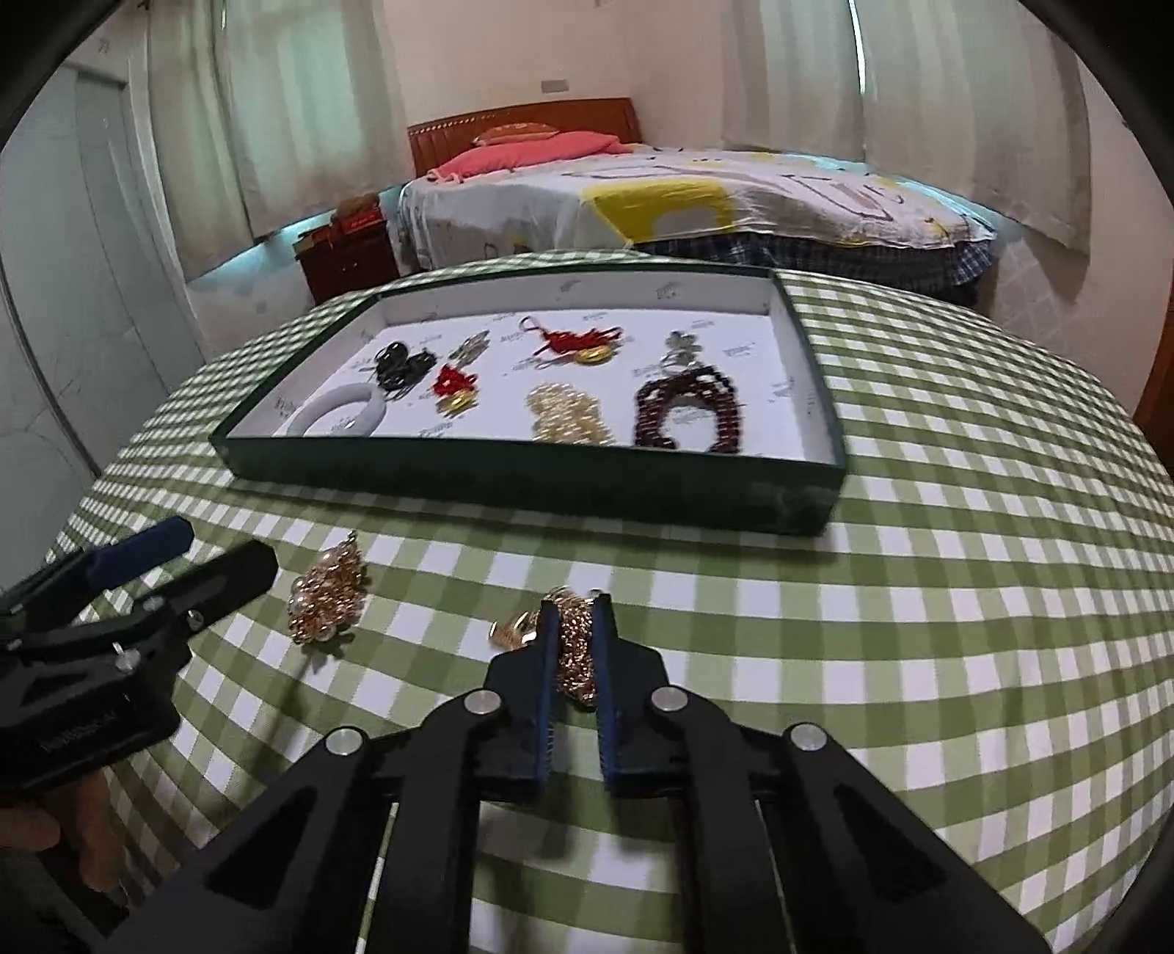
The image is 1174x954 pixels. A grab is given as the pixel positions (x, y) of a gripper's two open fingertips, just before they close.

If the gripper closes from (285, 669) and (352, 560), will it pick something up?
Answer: No

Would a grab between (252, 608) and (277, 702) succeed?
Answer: No

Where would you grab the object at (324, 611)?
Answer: [[280, 619], [392, 556]]

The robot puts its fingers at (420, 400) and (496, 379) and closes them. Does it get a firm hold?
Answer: Yes

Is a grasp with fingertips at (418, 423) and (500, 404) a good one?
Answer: No

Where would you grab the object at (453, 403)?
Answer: [[457, 429], [462, 365]]

